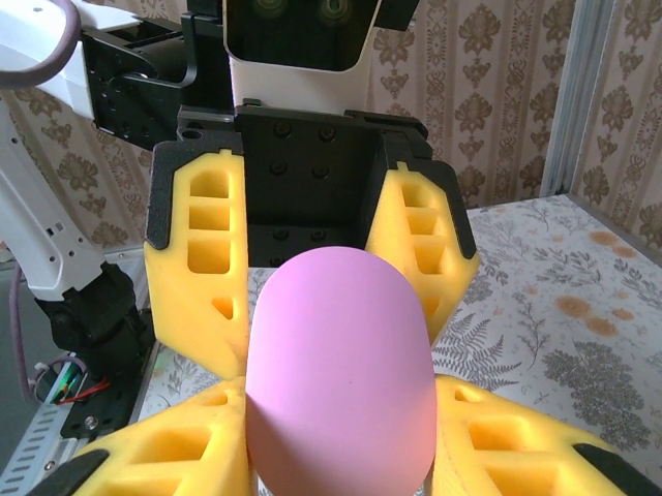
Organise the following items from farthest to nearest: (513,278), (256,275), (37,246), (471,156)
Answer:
(471,156)
(256,275)
(513,278)
(37,246)

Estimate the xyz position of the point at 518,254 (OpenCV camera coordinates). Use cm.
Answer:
(28.6, 1.1, 62.2)

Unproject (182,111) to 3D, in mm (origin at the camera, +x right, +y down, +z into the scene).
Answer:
(-55, -50, 147)

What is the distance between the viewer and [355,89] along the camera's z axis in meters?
0.150

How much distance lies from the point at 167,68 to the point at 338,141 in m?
0.119

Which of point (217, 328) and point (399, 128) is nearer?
point (217, 328)

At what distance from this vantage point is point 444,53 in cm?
66.5

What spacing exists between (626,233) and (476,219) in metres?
0.231

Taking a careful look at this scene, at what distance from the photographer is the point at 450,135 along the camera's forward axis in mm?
745

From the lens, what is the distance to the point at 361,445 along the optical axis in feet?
0.247

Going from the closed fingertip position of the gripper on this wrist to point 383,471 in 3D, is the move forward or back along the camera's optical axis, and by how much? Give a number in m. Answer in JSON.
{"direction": "back", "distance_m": 0.019}

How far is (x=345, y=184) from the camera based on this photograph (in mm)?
160

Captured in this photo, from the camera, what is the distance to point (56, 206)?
397mm

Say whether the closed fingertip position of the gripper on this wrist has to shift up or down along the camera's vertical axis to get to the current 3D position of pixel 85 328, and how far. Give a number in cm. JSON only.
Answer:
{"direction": "down", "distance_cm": 5.1}

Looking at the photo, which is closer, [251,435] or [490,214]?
[251,435]

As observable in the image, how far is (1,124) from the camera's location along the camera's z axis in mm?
345

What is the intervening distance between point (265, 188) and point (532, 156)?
2.523 ft

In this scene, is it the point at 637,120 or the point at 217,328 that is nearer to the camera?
the point at 217,328

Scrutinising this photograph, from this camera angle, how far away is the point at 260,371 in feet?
0.270

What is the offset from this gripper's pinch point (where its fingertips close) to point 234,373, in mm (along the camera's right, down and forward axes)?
(-25, -5, 4)

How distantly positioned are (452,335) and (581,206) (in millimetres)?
404

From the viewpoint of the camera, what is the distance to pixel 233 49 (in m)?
0.119

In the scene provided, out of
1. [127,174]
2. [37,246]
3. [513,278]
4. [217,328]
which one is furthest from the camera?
[127,174]

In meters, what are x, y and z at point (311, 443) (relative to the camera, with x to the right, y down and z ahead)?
(-0.004, 0.037, 0.075)

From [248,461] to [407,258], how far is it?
74 millimetres

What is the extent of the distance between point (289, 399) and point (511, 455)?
40 millimetres

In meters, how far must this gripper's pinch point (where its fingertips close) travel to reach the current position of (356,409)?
0.016
